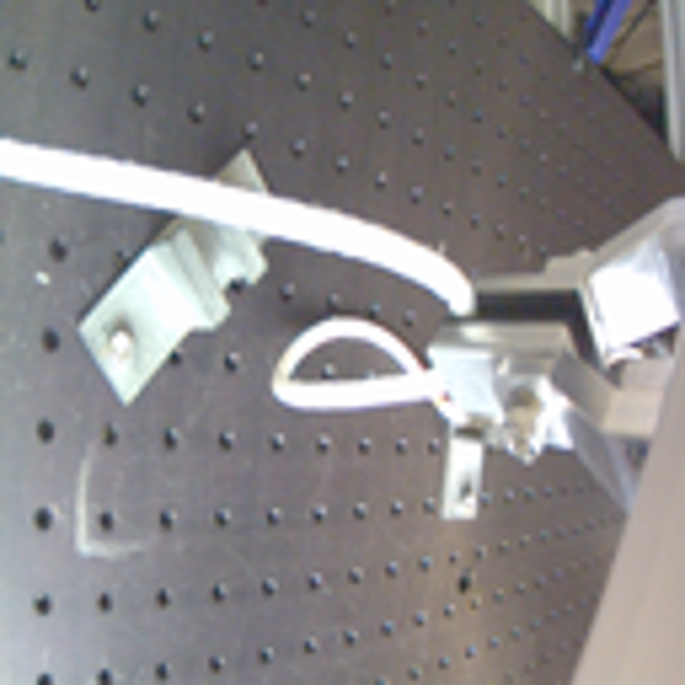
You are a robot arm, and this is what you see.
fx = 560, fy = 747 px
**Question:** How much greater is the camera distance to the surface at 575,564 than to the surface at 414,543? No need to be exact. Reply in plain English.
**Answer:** The surface at 575,564 is 112 millimetres farther back.

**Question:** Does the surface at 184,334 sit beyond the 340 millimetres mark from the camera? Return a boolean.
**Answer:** False

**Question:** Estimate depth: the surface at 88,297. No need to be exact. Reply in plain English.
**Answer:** That's 194 millimetres.

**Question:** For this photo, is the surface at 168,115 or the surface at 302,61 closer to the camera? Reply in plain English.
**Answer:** That would be the surface at 168,115.

